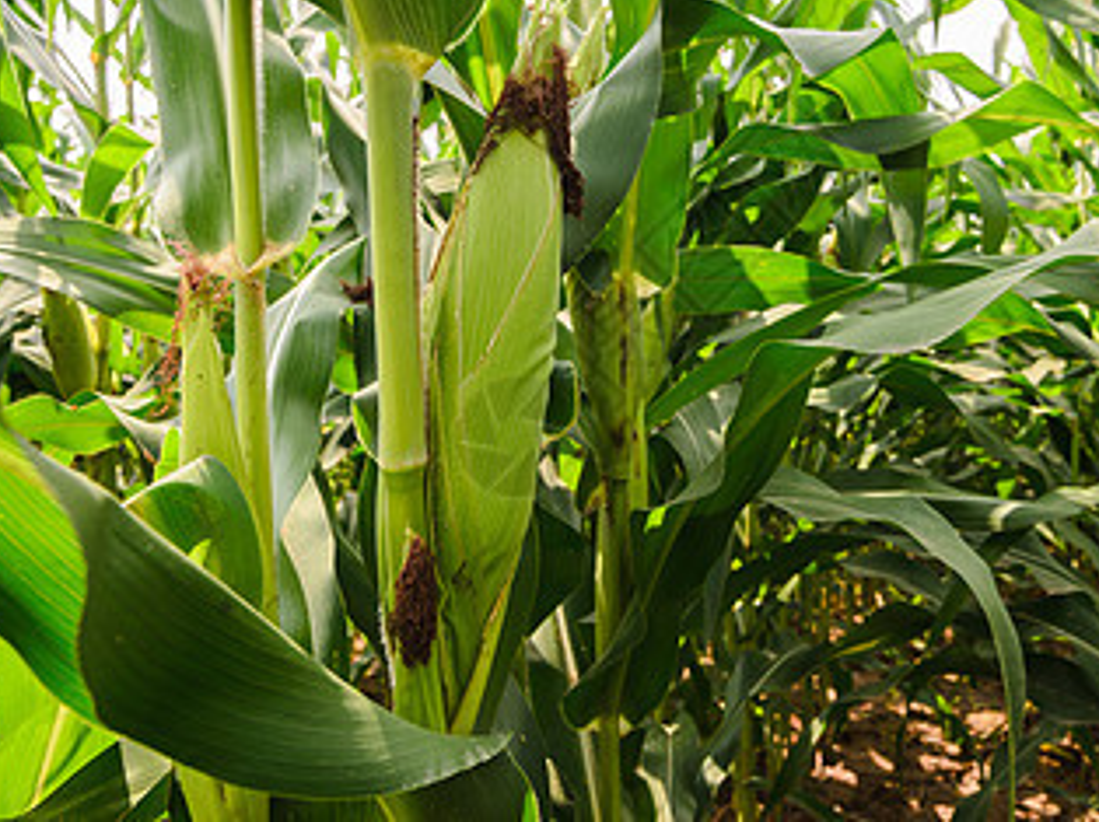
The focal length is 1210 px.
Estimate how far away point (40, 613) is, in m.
0.393
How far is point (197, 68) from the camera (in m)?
0.550
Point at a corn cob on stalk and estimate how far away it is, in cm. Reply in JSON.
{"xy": [484, 393], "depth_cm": 47.8}
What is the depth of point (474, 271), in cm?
48.2
